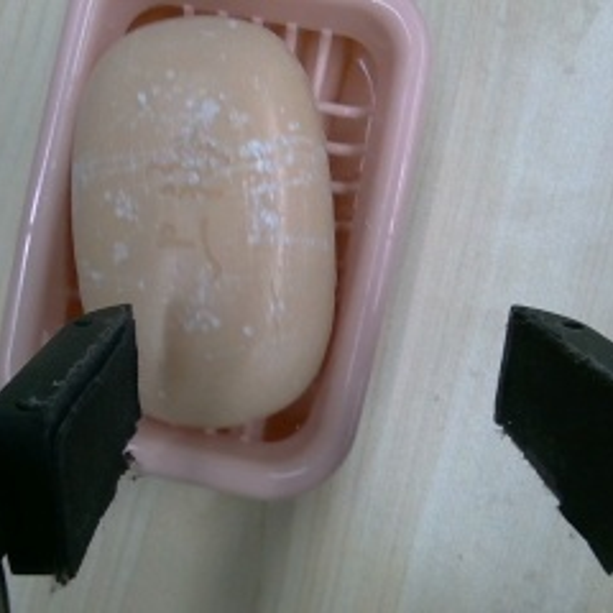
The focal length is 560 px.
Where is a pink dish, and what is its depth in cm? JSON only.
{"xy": [394, 243], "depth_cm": 12.4}
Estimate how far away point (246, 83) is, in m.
0.113
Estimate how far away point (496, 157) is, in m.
0.154
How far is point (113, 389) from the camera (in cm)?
8.2
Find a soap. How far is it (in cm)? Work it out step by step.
Pixel: (203, 218)
Edges: (72, 229), (332, 216)
Apparent size = √((332 − 72)² + (229 − 216)²) = 260 px
True size ≈ 5.6 cm
Depth = focal length × true size / apparent size = 560 × 5.6 / 260 = 12.1 cm
